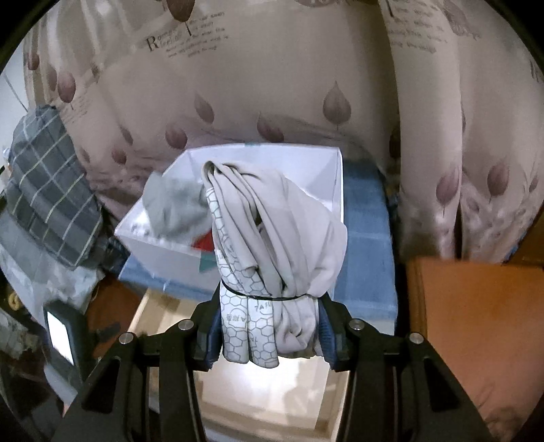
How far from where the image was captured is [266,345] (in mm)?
83

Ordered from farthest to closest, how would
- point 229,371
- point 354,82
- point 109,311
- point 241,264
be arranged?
point 109,311, point 229,371, point 354,82, point 241,264

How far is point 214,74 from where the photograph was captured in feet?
1.060

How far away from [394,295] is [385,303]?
0.022 meters

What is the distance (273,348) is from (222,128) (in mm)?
489

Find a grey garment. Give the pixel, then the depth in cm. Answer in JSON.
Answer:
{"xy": [173, 207], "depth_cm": 23.6}

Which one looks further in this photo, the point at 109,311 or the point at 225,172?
the point at 109,311

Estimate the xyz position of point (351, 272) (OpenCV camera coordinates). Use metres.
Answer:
(0.119, 0.062, 0.287)

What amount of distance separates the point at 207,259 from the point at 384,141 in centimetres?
39.4

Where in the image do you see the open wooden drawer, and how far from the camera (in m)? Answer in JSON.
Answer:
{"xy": [272, 394], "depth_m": 0.290}

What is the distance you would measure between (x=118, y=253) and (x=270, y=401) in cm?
90.5

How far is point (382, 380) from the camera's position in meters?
0.046

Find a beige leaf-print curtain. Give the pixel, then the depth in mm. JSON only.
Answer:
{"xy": [272, 85], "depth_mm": 317}

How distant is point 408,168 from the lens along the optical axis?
0.933 feet

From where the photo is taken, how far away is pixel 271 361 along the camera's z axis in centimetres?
8.2

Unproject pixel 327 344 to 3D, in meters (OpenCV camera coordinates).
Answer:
(0.024, 0.049, 0.078)

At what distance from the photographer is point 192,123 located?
1.518 feet

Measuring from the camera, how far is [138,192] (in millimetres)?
703

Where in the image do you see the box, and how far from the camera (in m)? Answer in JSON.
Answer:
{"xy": [269, 159], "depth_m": 0.360}

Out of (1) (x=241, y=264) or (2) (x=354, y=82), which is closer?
(1) (x=241, y=264)

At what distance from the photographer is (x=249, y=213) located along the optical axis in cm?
8.8
